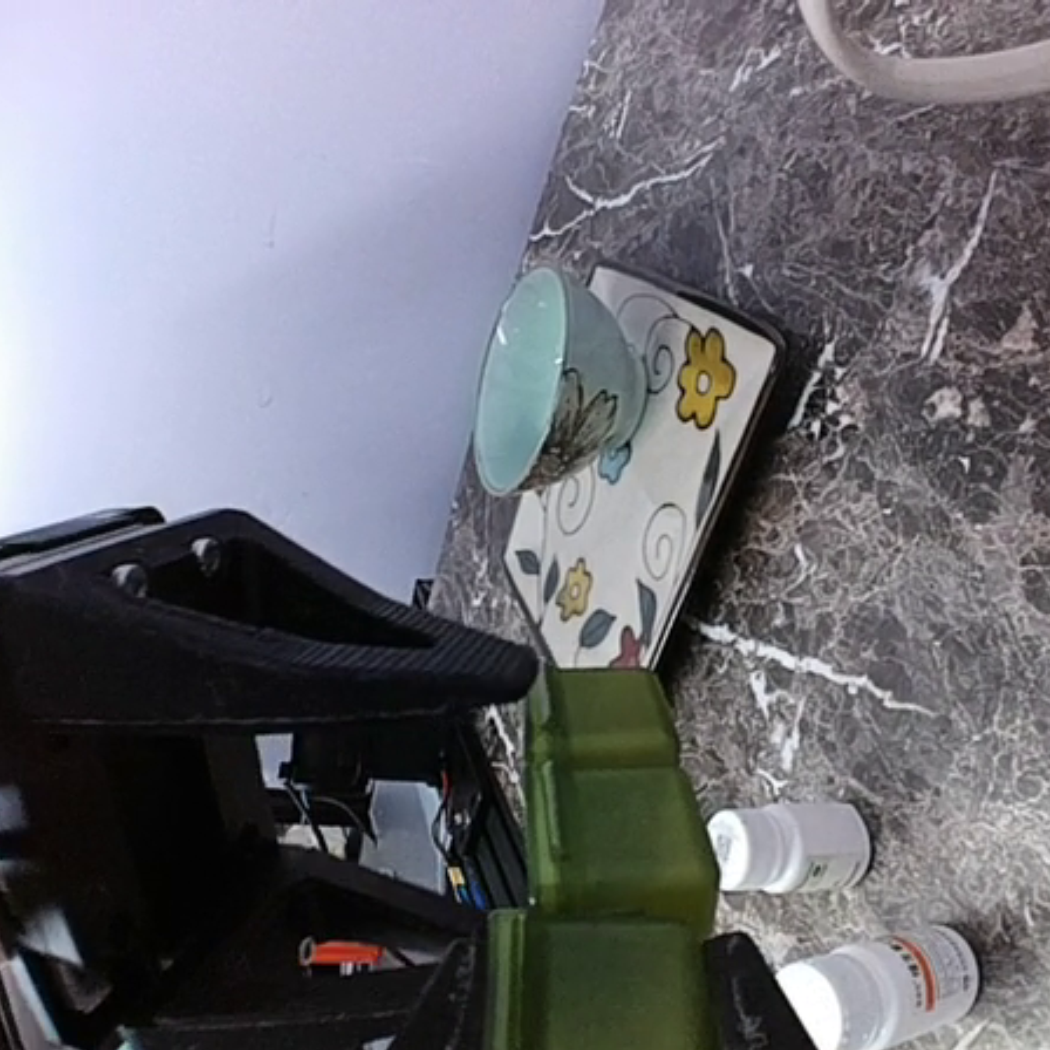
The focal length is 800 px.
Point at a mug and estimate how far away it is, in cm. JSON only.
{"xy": [561, 399], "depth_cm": 34.4}
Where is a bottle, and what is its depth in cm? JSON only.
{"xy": [774, 849], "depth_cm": 22.7}
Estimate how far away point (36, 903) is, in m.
0.10
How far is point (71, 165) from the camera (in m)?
0.51
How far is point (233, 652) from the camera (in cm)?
10.3
